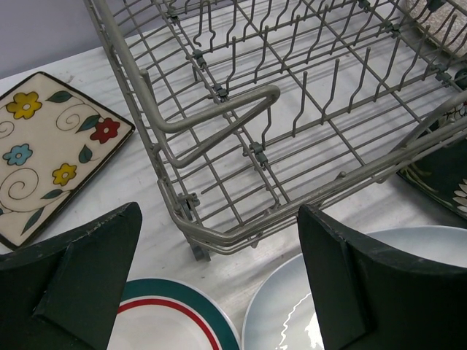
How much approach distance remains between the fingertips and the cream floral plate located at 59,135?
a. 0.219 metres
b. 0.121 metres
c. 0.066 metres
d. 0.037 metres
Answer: a. 0.219 metres
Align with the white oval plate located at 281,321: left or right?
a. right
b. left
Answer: a. right
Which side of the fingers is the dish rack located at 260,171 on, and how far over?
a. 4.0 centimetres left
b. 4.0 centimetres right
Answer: b. 4.0 centimetres right
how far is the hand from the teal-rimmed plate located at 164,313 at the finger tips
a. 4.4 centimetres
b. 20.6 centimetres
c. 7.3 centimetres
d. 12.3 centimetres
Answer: b. 20.6 centimetres
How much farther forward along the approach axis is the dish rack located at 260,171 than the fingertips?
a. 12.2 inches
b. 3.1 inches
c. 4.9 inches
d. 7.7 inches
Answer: c. 4.9 inches
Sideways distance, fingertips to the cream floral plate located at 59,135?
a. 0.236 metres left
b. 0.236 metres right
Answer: a. 0.236 metres left
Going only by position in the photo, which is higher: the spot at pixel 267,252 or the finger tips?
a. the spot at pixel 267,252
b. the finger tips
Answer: b. the finger tips
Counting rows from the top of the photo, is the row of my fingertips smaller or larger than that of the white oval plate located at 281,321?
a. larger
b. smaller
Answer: b. smaller
